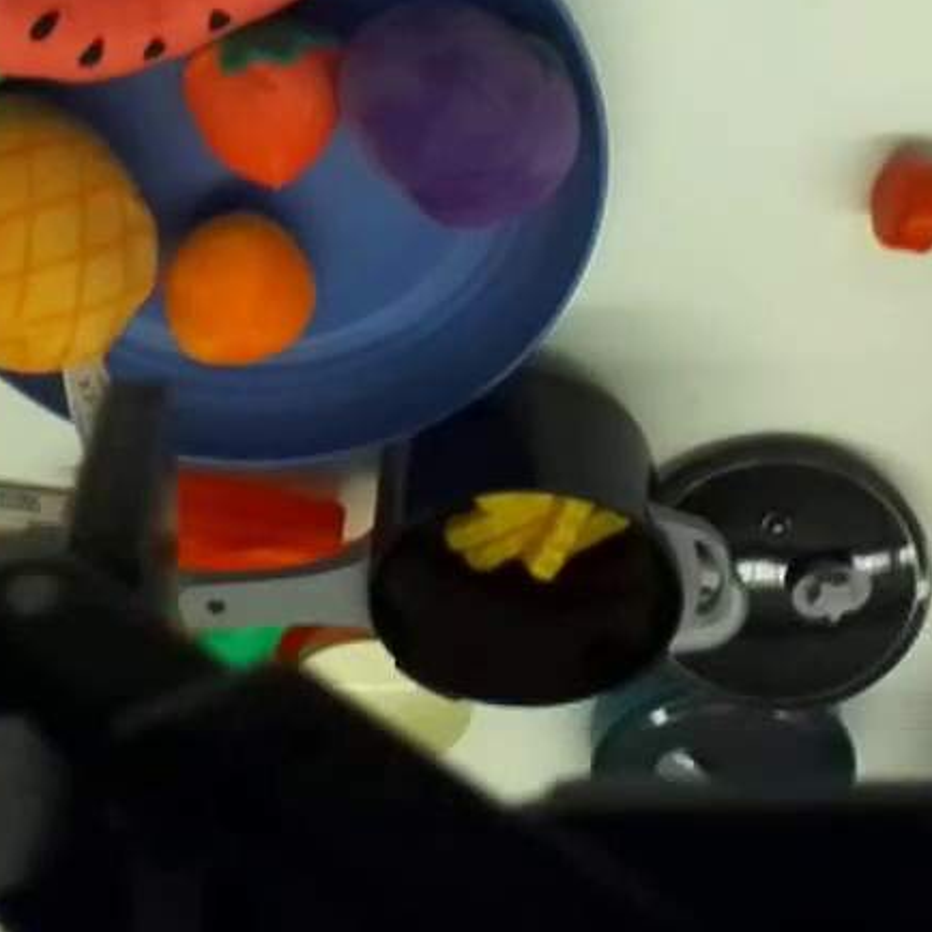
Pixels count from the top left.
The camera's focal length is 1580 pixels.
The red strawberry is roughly 49 millimetres across.
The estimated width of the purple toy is 79 millimetres.
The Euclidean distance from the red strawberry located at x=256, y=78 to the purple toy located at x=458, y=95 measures 66 millimetres.
